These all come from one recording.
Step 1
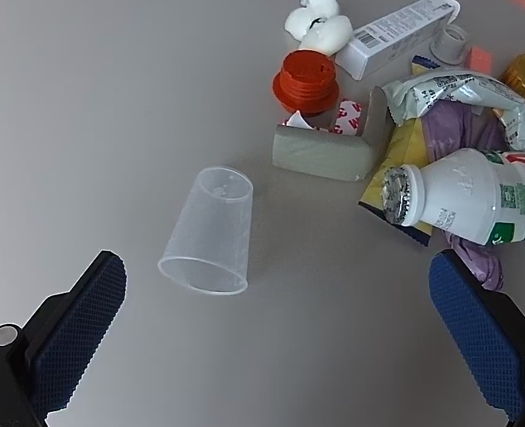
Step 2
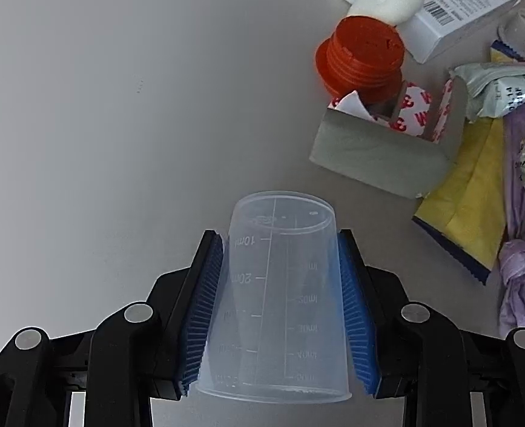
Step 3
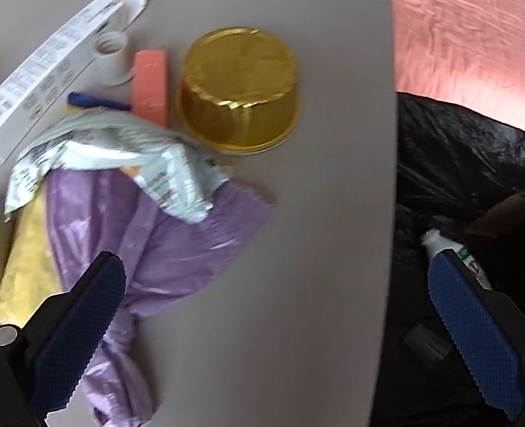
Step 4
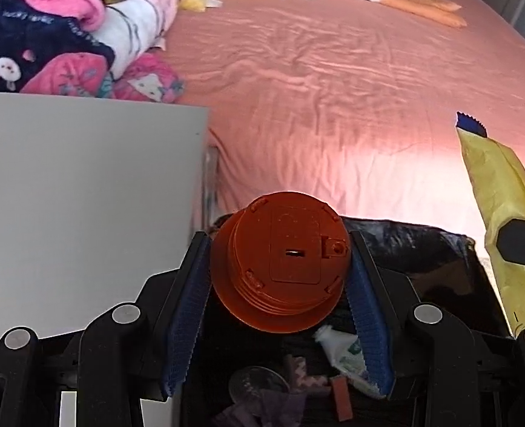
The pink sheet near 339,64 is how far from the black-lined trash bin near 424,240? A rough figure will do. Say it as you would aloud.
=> seven hundred nineteen millimetres
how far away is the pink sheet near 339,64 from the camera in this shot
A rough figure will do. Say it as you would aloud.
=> nine hundred seventy-six millimetres
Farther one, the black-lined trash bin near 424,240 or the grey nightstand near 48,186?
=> the black-lined trash bin
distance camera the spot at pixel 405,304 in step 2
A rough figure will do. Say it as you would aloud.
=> eighty-four millimetres
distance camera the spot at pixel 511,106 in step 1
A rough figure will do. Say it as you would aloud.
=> two hundred two millimetres
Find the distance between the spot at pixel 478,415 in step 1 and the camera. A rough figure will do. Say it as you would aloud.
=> one hundred sixty millimetres
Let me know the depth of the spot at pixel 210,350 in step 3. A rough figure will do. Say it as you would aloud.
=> one hundred seventy-three millimetres
